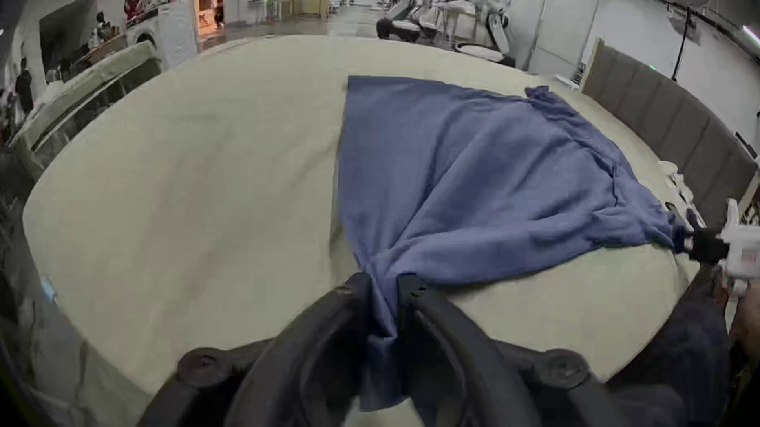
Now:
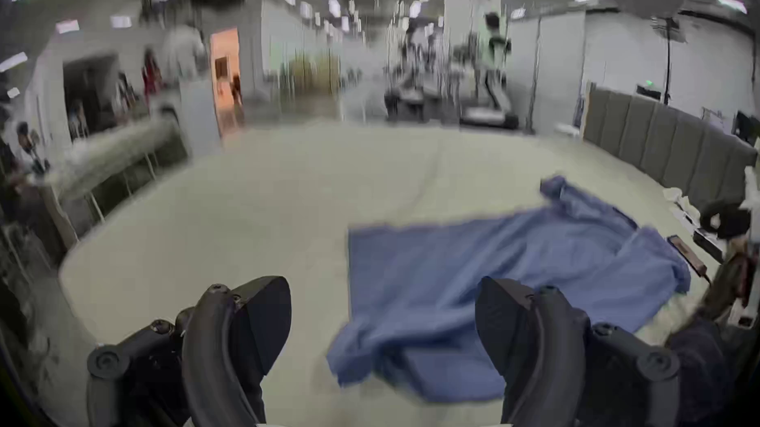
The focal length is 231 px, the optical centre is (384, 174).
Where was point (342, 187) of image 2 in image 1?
[326, 84]
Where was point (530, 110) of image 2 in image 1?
[528, 58]
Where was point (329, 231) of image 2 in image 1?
[307, 119]
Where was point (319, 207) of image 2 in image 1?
[298, 99]
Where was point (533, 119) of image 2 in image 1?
[531, 66]
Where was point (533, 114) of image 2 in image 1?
[530, 62]
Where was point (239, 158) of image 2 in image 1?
[215, 69]
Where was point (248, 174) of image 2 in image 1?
[222, 79]
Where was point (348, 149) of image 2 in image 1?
[335, 58]
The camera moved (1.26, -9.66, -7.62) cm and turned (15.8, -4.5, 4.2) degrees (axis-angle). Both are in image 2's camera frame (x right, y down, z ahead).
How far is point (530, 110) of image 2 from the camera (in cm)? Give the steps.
Match in image 1: (528, 58)
Lens distortion: too large to triangulate
Depth ≈ 307.6 cm
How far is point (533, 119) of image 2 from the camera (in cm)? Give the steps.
Match in image 1: (531, 66)
Lens distortion: too large to triangulate
Depth ≈ 302.0 cm
